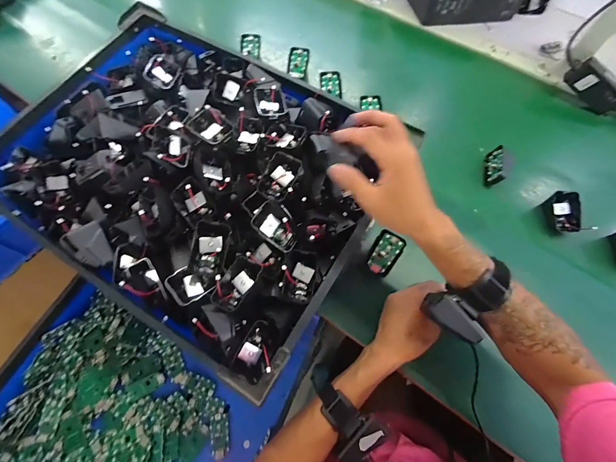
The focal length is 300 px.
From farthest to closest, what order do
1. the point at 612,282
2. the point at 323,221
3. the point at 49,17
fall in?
the point at 49,17 > the point at 612,282 > the point at 323,221

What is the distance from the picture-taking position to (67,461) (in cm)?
49.0

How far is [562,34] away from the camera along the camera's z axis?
2.517ft

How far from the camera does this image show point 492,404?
0.43m

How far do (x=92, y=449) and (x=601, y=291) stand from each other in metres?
0.90

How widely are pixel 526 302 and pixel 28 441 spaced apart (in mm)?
769

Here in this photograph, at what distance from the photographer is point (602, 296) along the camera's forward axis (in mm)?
506

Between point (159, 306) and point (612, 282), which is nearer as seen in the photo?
point (159, 306)

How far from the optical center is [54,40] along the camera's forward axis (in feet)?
2.33

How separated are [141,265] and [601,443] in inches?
20.41

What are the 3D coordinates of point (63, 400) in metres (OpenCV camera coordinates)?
(-0.426, 0.295, 0.519)

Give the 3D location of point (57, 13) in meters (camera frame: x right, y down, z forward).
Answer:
(-0.629, -0.547, 0.749)

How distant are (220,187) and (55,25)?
28.63 inches

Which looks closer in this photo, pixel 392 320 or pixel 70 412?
pixel 392 320

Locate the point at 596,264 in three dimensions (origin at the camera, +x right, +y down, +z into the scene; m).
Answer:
(0.480, 0.055, 0.495)

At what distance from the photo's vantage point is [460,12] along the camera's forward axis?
2.307 feet

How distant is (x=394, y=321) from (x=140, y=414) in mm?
476

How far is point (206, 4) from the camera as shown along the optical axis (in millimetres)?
1663

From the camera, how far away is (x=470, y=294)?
32.6 centimetres

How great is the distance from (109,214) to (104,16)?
66.3 centimetres

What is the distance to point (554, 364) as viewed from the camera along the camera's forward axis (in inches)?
12.05

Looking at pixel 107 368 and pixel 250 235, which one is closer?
pixel 250 235

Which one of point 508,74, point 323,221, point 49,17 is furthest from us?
point 49,17
